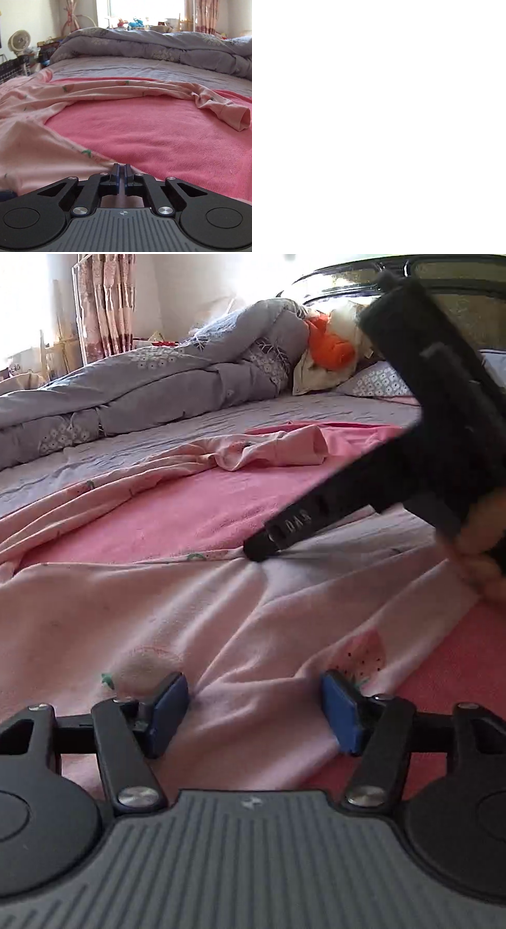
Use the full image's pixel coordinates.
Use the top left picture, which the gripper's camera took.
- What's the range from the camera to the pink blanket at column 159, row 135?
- 21.1 cm
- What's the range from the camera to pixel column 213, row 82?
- 50.6 cm
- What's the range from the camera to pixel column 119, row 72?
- 55.7 cm
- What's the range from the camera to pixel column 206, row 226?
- 4.0 cm
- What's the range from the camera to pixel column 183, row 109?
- 29.3 cm
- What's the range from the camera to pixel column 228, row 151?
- 17.9 cm
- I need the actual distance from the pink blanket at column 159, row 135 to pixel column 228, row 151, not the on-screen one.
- 11.4 cm
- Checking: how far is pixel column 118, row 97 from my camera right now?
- 32.2 cm
